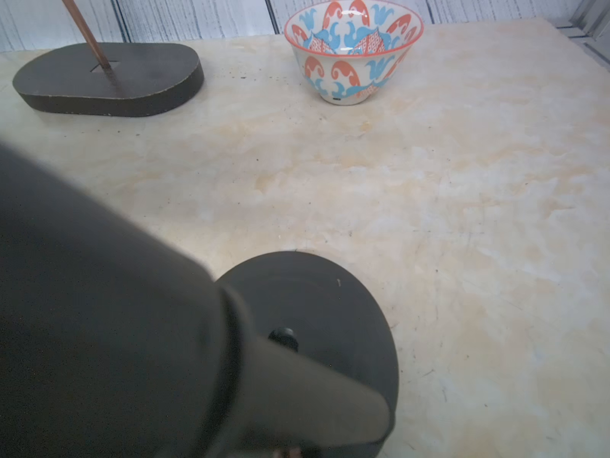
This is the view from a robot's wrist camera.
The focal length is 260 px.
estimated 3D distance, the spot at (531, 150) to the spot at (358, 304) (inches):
7.9
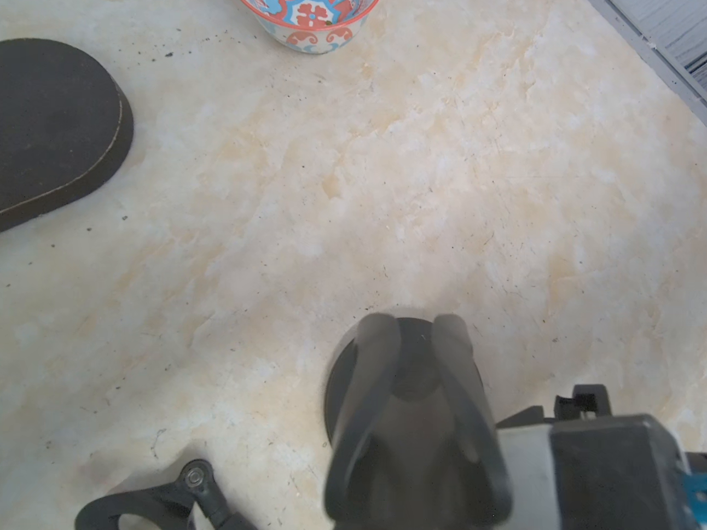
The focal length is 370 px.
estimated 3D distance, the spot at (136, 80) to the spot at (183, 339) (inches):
7.9
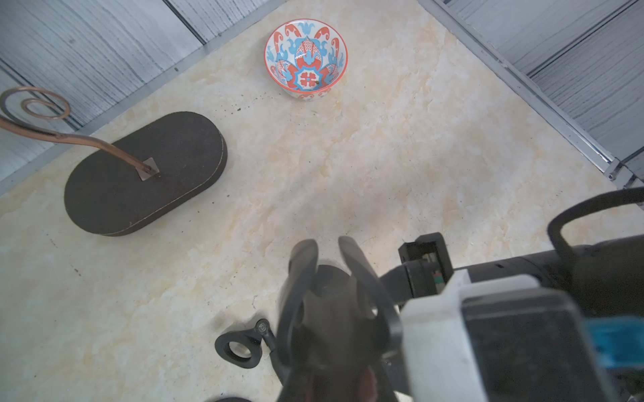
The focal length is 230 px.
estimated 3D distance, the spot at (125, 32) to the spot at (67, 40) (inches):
2.6
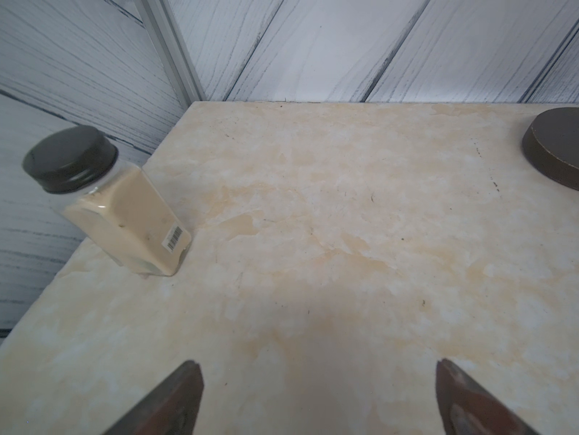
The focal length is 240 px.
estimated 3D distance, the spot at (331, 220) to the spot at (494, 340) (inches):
5.9
